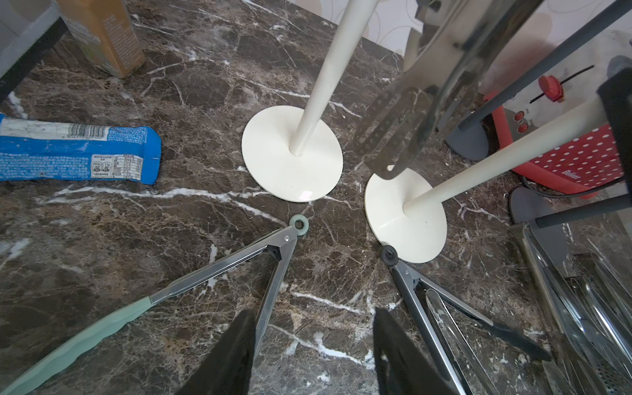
| fingertip advance needed to reach the blue packet near (102, 145) | 150 mm |
| lateral correction for the blue packet near (102, 145) | Left |
| wrist frame vert delta from the gripper axis to the blue packet near (102, 145) | Up 33 mm |
